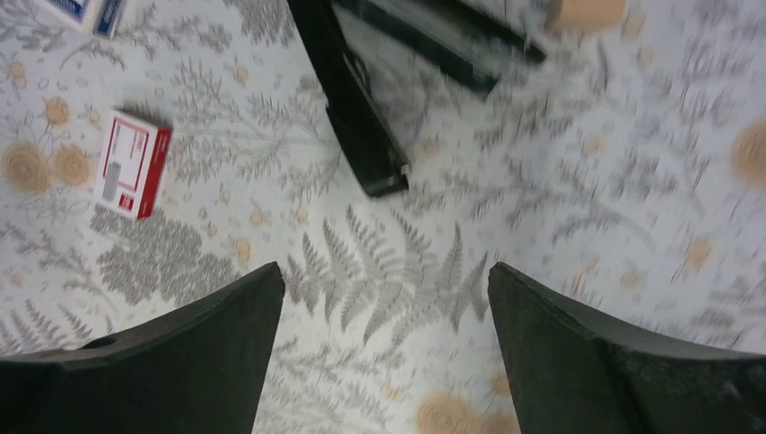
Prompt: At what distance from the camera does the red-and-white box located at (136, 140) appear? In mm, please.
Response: ~257 mm

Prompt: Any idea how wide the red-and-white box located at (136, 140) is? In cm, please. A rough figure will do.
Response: ~4 cm

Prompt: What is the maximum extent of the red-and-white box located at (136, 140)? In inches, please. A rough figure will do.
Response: ~3 in

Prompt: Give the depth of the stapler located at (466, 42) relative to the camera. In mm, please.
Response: ~230 mm

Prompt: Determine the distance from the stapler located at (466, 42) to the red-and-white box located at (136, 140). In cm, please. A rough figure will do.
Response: ~22 cm

